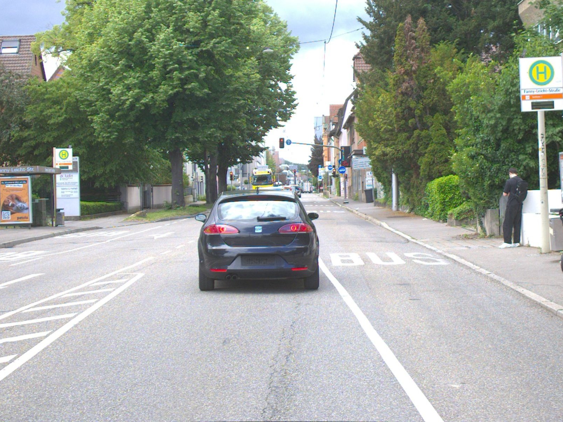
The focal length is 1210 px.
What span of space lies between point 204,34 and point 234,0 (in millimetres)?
2518

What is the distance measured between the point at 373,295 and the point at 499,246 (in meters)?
10.6

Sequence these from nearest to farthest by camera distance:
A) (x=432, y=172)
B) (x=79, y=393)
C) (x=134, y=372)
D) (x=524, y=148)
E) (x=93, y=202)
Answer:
(x=79, y=393) → (x=134, y=372) → (x=524, y=148) → (x=432, y=172) → (x=93, y=202)

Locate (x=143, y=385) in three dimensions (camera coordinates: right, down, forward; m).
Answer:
(-1.00, 1.25, 8.72)

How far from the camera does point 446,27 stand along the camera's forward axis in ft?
184

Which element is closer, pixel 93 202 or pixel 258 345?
pixel 258 345

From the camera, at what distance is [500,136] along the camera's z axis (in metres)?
30.2

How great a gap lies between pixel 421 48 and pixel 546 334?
35664 millimetres

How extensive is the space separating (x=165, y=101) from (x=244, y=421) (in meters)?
61.2

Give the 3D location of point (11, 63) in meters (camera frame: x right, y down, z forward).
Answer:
(-17.14, -9.31, 76.60)

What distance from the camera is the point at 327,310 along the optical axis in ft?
45.4

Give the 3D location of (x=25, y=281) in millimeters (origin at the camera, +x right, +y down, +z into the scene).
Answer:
(-4025, 1108, 18980)

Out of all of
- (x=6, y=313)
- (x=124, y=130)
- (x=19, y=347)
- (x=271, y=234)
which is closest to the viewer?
(x=19, y=347)

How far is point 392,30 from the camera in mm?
54785

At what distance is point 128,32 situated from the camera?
66604mm

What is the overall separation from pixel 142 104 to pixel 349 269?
49860 mm

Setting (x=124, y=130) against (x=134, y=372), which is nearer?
(x=134, y=372)

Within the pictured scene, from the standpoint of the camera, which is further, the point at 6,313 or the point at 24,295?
the point at 24,295

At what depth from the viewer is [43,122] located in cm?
7367

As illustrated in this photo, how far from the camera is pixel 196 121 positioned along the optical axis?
68.4 meters

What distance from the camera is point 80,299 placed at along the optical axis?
1547cm

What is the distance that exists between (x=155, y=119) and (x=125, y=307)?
5650 centimetres

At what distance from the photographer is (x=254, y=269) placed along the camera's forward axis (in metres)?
16.2
